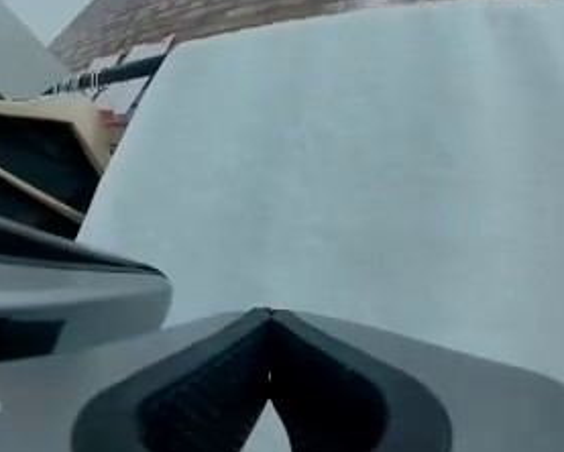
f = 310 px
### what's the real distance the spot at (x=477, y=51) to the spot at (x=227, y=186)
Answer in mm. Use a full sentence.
Measured in 3D, the distance from the spot at (x=477, y=51) to the spot at (x=227, y=186) is 169 mm.

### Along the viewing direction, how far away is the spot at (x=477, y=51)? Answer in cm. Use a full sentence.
The distance between the lens and the spot at (x=477, y=51) is 14.2 cm.

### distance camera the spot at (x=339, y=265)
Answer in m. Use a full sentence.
Seen from the camera, the spot at (x=339, y=265) lies at a depth of 0.138 m.

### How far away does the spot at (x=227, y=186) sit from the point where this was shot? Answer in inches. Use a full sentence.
Seen from the camera, the spot at (x=227, y=186) lies at a depth of 7.2 in.

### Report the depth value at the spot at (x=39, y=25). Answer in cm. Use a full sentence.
The z-distance from the camera to the spot at (x=39, y=25) is 150.0 cm.

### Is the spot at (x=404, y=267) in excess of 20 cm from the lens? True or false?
false

